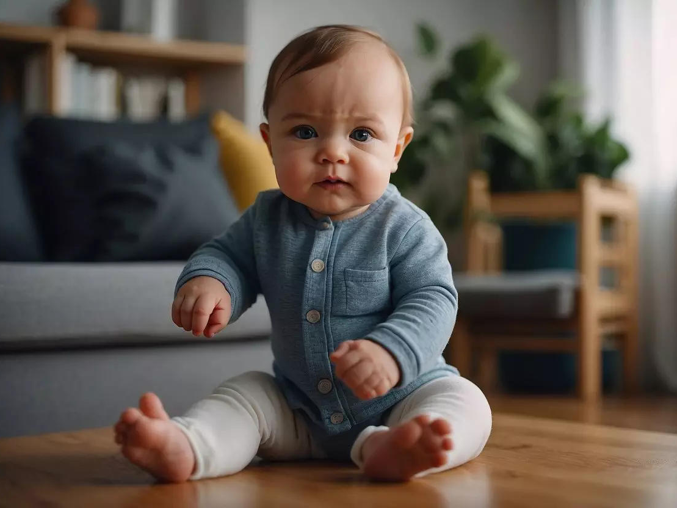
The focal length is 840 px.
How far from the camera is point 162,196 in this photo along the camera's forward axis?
6.03 ft

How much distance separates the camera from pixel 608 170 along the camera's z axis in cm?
287

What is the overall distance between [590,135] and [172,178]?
161cm

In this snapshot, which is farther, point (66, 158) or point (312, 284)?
point (66, 158)

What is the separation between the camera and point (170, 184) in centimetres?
186

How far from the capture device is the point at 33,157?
1.99 metres

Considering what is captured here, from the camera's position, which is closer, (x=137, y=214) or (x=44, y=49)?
(x=137, y=214)

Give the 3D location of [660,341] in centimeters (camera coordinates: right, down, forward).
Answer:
(113, 31, 297)

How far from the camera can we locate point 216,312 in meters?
0.97

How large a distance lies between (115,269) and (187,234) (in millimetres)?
343

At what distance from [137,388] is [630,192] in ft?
6.53

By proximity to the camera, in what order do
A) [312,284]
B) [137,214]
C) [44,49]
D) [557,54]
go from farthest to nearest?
[557,54] > [44,49] > [137,214] > [312,284]

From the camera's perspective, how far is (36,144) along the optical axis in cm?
200

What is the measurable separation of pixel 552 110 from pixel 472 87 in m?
0.32

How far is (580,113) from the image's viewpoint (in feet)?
9.76

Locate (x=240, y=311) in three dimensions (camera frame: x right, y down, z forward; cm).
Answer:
(-12, 7, 106)

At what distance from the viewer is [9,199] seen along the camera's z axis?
1.83 meters

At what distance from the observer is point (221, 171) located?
2.11 meters

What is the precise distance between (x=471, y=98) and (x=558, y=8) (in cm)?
80

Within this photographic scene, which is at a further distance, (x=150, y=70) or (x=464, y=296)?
(x=150, y=70)

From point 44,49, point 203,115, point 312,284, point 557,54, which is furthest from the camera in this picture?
point 557,54

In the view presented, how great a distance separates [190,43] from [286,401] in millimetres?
2146

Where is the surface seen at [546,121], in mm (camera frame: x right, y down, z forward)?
(767, -487, 3108)
